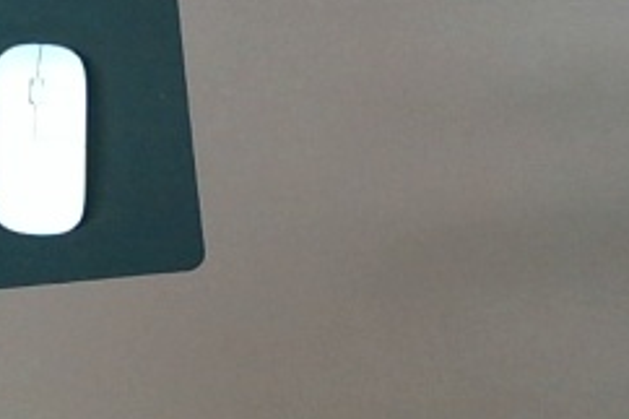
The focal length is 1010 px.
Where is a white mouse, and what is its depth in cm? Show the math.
Location: (37, 84)
Edge pixels: (33, 232), (38, 45)
Size in pixels = sqrt((38 - 33)**2 + (232 - 45)**2) = 187 px
True size ~ 11.0 cm
Distance = focal length * true size / size in pixels = 1010 * 11.0 / 187 = 59.4 cm
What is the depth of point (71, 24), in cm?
59.0
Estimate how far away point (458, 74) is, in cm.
59.9
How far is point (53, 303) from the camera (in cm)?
61.6
